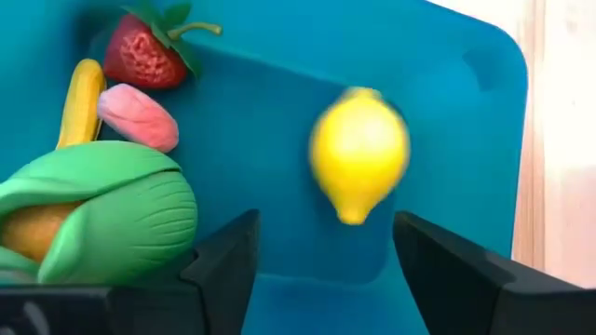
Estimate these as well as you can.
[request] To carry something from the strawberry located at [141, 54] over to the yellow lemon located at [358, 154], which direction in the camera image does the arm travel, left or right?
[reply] right
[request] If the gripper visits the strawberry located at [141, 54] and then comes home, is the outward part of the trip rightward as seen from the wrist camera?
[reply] no
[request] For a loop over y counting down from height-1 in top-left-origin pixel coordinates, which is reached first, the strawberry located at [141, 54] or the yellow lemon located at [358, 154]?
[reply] the yellow lemon
